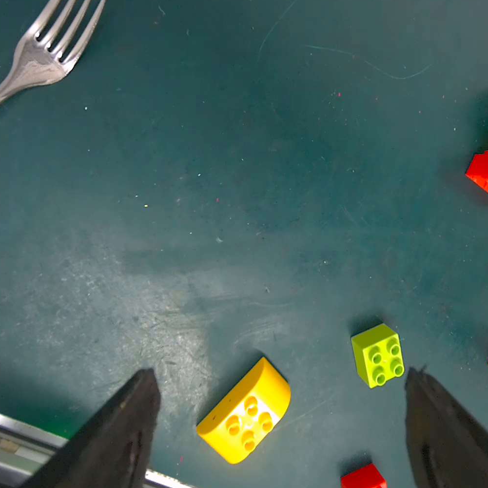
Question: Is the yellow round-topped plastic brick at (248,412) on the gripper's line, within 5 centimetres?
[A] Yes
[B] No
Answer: B

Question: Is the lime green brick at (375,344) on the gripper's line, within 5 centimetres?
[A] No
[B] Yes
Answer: A

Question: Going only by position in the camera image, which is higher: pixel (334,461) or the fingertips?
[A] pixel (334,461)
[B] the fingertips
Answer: B

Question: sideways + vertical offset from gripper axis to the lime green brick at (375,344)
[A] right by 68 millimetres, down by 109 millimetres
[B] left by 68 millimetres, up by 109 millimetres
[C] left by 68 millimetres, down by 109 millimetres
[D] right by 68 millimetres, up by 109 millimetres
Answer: A

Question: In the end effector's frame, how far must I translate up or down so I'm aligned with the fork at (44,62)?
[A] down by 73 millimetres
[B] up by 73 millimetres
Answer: B

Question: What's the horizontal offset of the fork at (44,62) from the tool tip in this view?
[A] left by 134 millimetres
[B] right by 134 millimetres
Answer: A

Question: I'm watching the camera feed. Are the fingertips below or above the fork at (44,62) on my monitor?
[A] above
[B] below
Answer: B

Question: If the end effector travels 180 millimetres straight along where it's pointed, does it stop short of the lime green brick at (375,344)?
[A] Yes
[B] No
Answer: B

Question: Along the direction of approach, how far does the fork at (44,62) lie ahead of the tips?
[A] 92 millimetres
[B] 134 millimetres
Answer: B

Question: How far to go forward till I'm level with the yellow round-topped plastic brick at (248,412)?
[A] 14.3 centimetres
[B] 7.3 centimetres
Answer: B

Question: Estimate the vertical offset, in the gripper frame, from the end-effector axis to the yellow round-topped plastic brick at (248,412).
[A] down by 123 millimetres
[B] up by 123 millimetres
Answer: A

